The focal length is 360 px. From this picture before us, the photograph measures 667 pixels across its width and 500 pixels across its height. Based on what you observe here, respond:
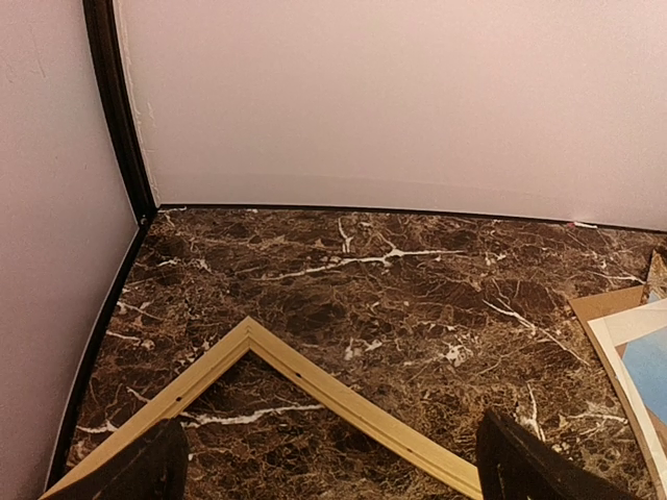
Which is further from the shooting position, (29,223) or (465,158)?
(465,158)

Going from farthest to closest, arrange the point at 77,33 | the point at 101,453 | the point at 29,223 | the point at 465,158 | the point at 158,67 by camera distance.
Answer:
the point at 465,158
the point at 158,67
the point at 77,33
the point at 29,223
the point at 101,453

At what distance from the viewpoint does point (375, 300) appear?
41.5cm

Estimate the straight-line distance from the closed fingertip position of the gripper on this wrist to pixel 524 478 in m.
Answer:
0.053

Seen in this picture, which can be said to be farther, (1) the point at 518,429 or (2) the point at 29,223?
(2) the point at 29,223

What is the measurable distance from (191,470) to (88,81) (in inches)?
18.41

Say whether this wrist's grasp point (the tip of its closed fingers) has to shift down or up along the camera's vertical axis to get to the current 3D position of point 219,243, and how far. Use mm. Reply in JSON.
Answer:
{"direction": "up", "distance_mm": 65}

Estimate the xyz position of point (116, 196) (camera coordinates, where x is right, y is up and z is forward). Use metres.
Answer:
(-0.311, 0.082, 0.468)

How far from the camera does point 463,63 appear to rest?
0.403 metres

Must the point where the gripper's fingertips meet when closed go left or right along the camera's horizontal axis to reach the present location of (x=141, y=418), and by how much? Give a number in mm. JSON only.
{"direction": "left", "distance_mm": 167}

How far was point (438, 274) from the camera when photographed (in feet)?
1.475

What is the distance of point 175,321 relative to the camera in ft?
1.234

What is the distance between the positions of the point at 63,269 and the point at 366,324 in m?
0.356

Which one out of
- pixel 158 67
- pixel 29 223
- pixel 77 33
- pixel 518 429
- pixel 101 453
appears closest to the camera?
pixel 518 429

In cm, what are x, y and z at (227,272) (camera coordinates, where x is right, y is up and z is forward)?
(-12.0, -2.6, 43.3)

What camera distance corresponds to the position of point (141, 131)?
46.3 cm

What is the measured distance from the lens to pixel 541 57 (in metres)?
0.387

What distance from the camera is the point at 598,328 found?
383 mm

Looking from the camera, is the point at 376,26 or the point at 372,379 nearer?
the point at 372,379

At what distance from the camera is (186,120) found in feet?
1.493

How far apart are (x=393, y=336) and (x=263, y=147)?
0.312 m

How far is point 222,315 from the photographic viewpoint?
1.272ft

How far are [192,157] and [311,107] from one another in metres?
0.192

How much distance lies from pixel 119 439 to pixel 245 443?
117 millimetres

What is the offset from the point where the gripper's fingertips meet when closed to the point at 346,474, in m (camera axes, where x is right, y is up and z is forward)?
(0.017, -0.141, 0.178)

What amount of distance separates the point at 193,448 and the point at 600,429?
433 millimetres

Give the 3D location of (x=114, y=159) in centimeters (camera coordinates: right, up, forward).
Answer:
(-31.3, 13.6, 45.7)
